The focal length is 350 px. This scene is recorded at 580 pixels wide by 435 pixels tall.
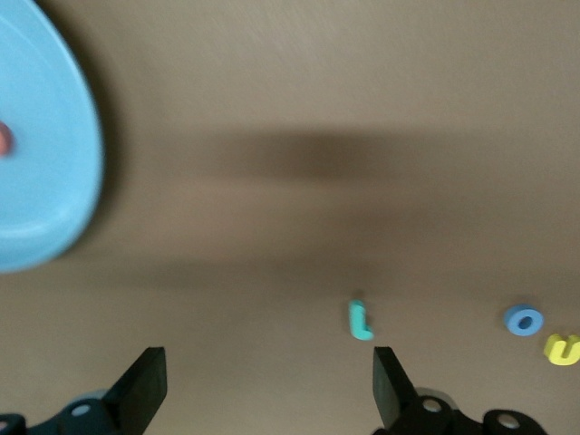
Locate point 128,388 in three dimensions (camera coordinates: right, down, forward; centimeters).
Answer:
(-5.5, 5.6, 11.7)

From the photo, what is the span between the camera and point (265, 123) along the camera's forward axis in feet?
0.72

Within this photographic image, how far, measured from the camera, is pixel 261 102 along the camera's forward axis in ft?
0.70

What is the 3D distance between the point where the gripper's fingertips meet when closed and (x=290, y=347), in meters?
0.12

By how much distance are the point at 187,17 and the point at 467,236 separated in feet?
0.74

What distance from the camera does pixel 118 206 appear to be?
242 mm

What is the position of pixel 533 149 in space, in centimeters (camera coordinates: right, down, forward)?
(15.1, -4.5, 21.9)

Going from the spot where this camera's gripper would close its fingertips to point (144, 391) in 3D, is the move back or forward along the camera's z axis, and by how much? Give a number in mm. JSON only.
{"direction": "back", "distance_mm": 36}

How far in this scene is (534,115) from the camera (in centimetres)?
21.2

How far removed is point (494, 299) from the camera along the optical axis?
0.26m

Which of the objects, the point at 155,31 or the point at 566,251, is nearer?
the point at 155,31

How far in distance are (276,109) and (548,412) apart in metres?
0.34

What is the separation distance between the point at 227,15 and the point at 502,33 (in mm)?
156

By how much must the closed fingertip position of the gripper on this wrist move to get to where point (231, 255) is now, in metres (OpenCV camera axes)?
(-0.034, -0.038, 0.089)

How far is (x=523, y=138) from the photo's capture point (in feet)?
0.71

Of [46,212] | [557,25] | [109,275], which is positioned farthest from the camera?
[109,275]

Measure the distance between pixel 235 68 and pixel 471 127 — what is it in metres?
0.15

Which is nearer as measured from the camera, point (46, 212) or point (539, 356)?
point (46, 212)

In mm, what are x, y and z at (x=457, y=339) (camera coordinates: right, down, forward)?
(129, 92, 274)

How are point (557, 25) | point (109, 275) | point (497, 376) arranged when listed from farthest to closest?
point (497, 376) > point (109, 275) > point (557, 25)

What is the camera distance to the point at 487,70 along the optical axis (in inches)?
8.01

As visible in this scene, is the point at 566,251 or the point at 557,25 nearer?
the point at 557,25

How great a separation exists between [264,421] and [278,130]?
0.26 m

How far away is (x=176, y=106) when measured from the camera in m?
0.22

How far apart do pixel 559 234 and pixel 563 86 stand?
0.10m

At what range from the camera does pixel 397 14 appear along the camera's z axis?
0.20m

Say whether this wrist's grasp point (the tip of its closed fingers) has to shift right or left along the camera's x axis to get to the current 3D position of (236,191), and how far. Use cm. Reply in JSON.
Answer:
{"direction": "left", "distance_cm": 2.7}
